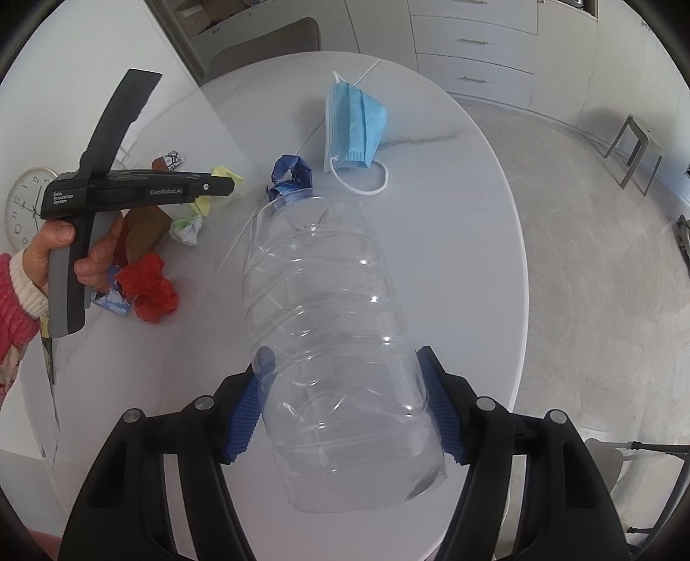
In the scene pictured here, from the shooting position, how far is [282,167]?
0.651ft

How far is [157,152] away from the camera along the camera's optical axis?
418mm

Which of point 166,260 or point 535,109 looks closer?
point 166,260

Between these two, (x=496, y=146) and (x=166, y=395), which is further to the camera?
(x=496, y=146)

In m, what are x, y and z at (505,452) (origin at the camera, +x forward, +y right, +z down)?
(0.051, 0.044, 0.045)

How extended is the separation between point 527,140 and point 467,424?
1729 millimetres

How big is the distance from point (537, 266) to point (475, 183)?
0.932 metres

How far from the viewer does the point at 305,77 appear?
369 mm

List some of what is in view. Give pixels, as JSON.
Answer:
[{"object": "clear plastic bottle", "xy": [337, 345]}]

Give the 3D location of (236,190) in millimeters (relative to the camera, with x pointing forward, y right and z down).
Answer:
(260, -118, -103)

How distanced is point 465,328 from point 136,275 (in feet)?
0.896

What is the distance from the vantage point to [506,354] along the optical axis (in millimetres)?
137

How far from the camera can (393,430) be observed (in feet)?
0.273

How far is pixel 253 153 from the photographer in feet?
0.934

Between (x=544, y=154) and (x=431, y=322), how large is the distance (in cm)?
160.5

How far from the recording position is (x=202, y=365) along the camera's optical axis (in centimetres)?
18.4

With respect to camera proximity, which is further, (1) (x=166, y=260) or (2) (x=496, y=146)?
(2) (x=496, y=146)

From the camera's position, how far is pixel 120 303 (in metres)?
0.224
